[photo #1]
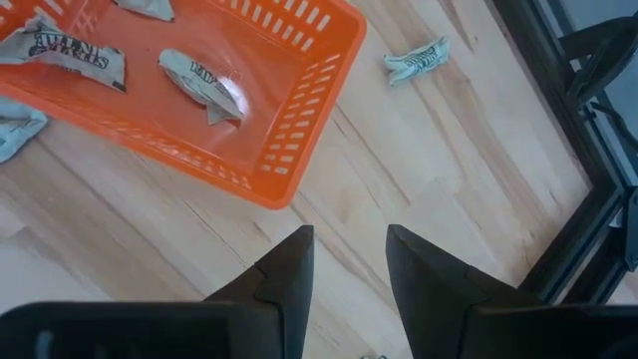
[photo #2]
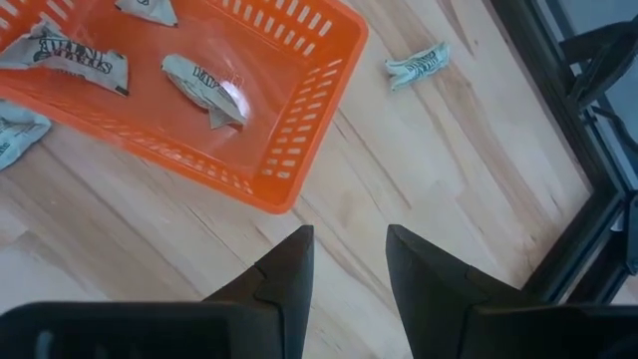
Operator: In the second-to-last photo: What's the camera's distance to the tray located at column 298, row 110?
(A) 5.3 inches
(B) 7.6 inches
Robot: B
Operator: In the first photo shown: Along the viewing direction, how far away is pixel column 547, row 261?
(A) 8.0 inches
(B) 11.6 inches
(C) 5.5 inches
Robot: B
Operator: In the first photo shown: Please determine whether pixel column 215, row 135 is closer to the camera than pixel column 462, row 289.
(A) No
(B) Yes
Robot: A
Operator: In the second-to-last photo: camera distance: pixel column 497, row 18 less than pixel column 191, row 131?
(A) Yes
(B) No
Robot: B
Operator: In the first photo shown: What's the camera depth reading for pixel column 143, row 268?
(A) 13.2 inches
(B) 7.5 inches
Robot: B
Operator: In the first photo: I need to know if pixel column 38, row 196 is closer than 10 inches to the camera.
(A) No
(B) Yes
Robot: B
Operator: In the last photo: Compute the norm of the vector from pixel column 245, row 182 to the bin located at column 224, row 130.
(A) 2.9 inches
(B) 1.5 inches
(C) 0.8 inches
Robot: B
